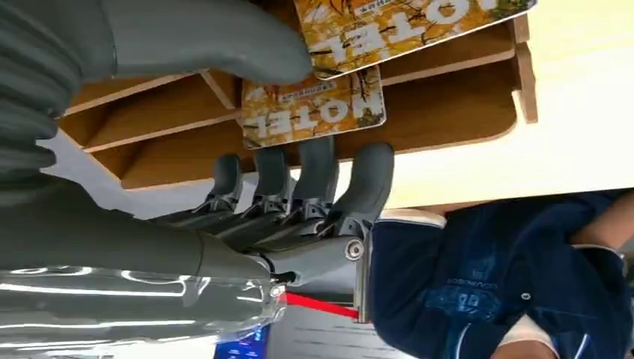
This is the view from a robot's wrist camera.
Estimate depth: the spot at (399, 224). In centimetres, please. 71.5 cm
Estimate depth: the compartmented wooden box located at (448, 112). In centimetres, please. 13.4 cm
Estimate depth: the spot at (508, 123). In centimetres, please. 12.2 cm
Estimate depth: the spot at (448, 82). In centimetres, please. 14.1 cm
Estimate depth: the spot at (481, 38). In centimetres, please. 11.0 cm
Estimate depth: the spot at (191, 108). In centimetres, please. 16.0 cm
